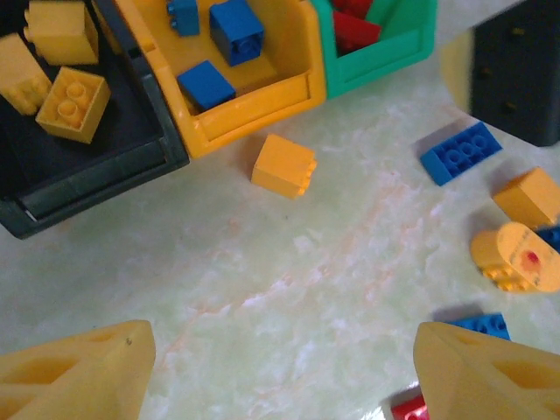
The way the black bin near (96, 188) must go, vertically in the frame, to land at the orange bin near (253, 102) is up.
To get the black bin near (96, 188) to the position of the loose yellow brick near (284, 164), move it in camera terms 13cm right, 2cm up and 3cm forward.
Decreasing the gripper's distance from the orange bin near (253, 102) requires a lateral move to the left.
